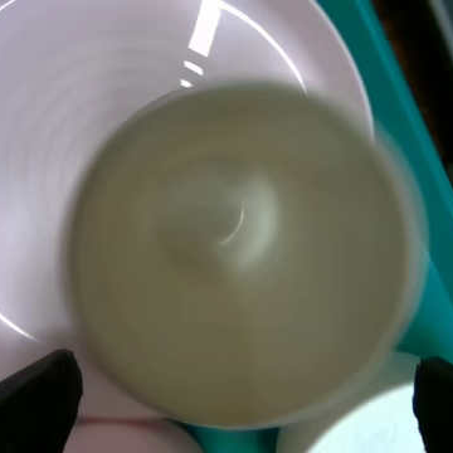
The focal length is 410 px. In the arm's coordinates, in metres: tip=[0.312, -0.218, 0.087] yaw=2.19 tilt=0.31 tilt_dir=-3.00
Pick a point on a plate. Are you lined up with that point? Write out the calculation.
Plate: at (14, 79)
Spot straight below the gripper: (220, 275)
Gap right in the picture ≈ -0.077 m
Gap up in the picture ≈ 0.076 m
Picture right, in the arm's axes = (cos(yaw), sin(yaw)) = (cos(2.19), sin(2.19)) = (-0.580, 0.814)
Picture up, in the arm's axes = (-sin(yaw), cos(yaw)) = (-0.814, -0.580)
Move = gap right · picture right + gap up · picture up = -0.077 · (-0.580, 0.814) + 0.076 · (-0.814, -0.580) = (-0.017, -0.107) m
Goal = tip + move = (0.312, -0.218) + (-0.017, -0.107) = (0.295, -0.325) m
Distance to move = √((-0.017)² + (-0.107)²) = 0.108 m
Lined up (within 0.02 m)? 0.108 ≥ 0.02, so no
